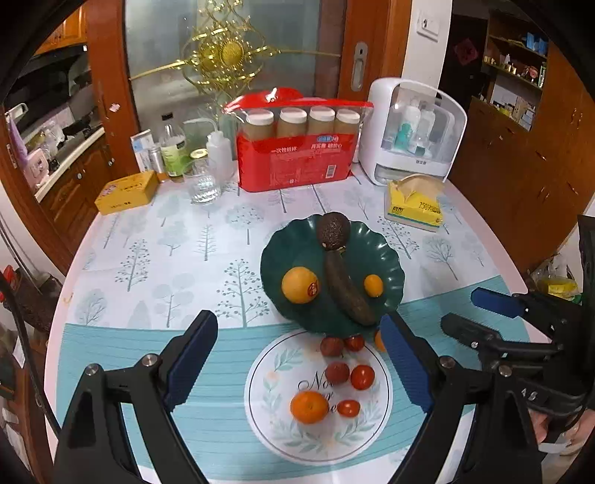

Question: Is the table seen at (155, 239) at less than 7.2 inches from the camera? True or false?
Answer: false

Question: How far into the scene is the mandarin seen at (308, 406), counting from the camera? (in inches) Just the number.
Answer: 8.8

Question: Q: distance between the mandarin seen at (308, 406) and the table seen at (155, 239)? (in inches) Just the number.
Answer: 16.9

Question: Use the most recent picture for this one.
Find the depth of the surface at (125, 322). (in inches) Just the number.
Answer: 11.8

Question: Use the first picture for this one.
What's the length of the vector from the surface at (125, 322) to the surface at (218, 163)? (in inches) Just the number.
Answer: 16.4

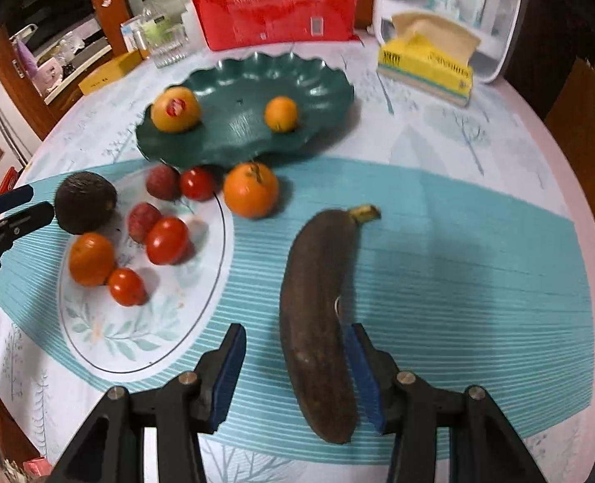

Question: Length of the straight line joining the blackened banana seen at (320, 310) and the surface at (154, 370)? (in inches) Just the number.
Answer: 4.8

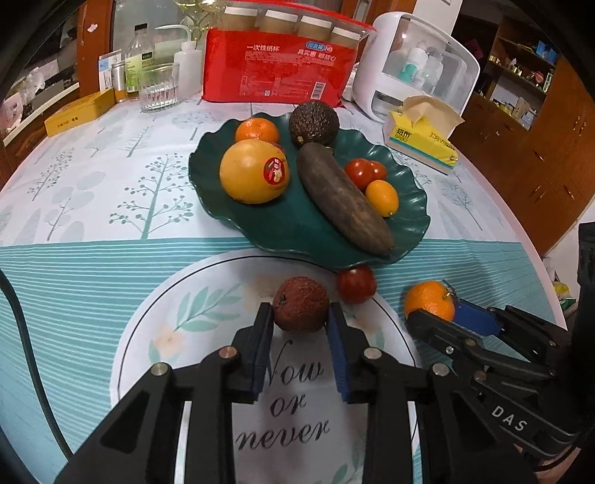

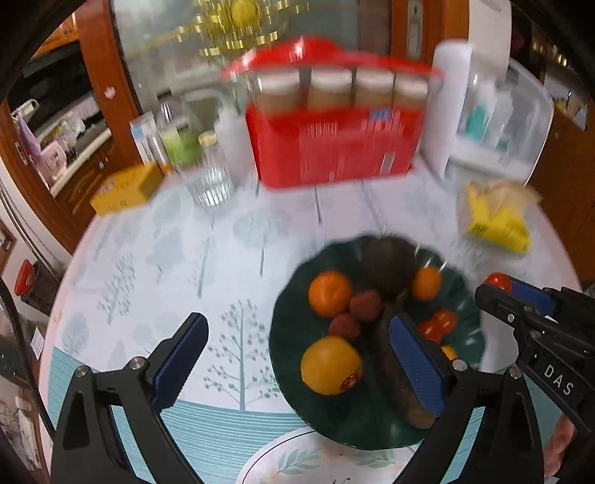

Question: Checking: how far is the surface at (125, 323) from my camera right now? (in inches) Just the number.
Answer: 9.8

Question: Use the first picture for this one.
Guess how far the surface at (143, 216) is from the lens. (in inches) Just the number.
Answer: 18.4

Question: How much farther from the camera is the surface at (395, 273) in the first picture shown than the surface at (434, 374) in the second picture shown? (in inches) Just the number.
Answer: 9.6

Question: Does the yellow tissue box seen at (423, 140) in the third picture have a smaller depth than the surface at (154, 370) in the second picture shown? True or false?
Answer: false

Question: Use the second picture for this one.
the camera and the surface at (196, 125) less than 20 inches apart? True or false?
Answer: true

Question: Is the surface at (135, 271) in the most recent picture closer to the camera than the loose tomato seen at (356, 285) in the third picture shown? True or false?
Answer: false

